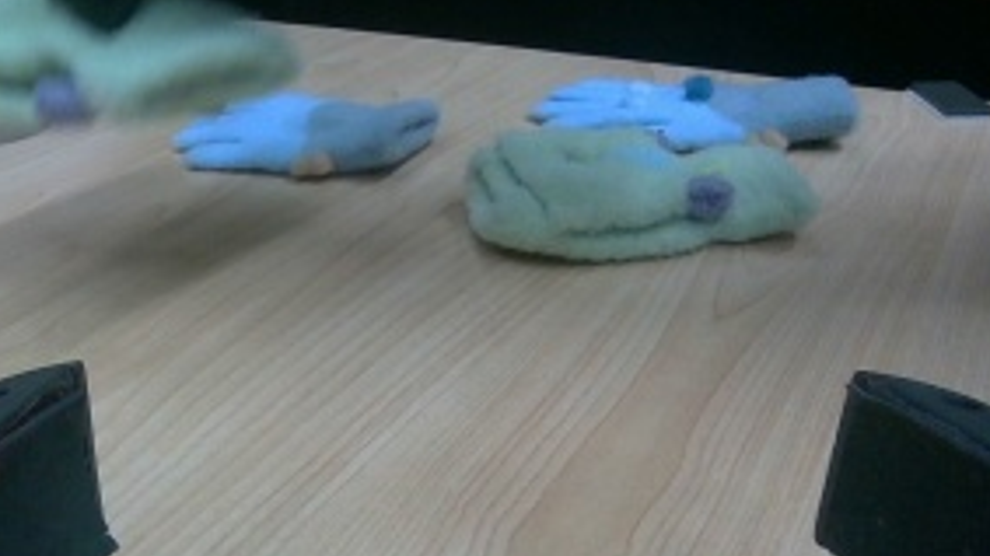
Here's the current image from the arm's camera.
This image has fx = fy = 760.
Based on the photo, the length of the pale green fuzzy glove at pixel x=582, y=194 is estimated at 12 cm.
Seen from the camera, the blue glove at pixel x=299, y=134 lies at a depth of 35 cm.
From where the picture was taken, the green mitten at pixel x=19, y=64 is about 22 cm away.
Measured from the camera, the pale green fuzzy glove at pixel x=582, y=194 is 25 cm away.
